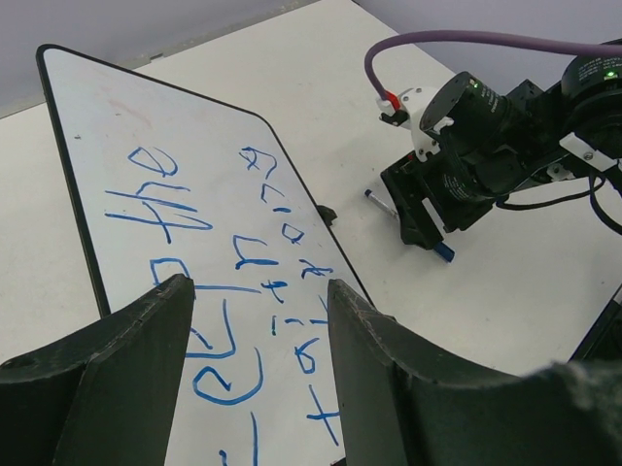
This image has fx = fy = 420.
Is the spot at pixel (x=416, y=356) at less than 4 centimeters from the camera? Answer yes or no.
no
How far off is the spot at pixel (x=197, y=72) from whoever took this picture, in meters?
0.657 meters
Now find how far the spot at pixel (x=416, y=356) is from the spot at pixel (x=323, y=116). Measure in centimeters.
61.3 centimeters
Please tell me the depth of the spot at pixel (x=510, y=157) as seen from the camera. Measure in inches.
14.3 inches
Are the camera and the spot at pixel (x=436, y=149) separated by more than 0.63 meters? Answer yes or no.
no
